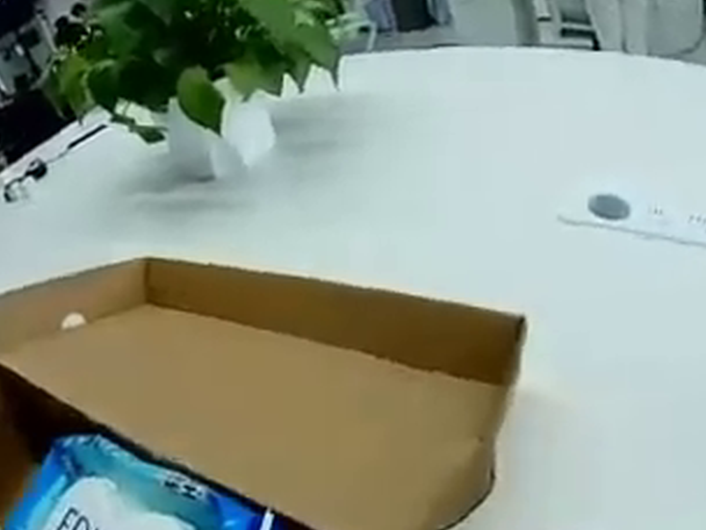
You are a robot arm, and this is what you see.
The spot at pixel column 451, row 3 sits 2704 mm from the camera.
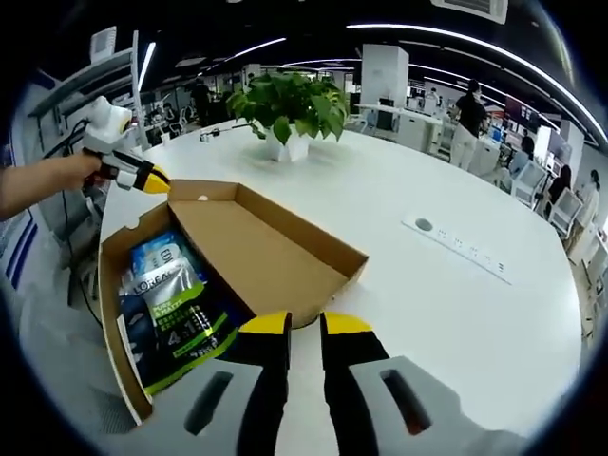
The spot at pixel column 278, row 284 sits 201 mm from the camera.
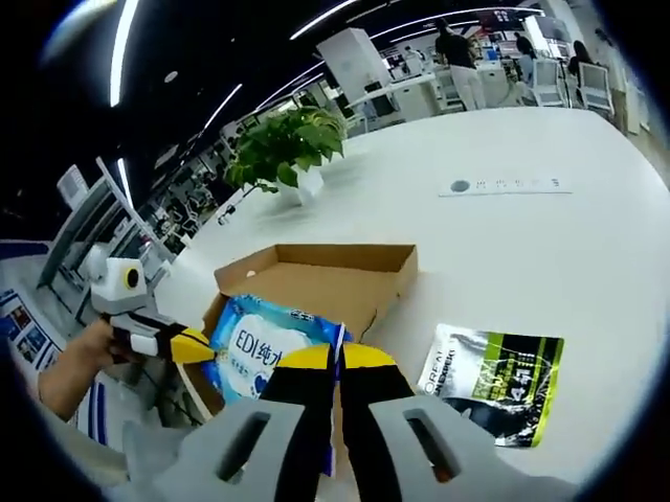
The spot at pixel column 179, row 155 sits 4623 mm from the camera.
